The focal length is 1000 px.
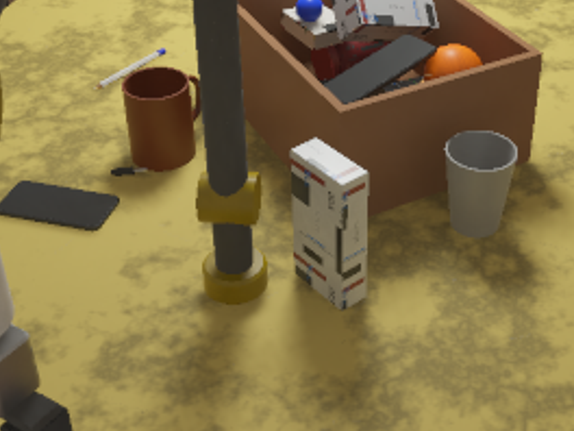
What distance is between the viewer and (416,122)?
4.010ft

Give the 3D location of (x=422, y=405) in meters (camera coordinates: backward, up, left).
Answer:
(-1.029, -0.193, -0.140)

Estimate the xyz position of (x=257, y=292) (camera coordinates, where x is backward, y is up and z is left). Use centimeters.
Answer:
(-115.7, -8.7, 3.1)

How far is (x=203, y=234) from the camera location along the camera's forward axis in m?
1.261

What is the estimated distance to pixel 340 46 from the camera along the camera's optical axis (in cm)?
147.5

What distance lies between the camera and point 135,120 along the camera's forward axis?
1.329m

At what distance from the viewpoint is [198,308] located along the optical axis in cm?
115.8

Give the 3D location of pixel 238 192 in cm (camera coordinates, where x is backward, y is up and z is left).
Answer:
(-107.8, 2.5, 5.1)

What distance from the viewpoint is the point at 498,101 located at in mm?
1268

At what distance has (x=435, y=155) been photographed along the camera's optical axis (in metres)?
1.270

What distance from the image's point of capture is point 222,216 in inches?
42.88

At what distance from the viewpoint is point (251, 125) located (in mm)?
1453
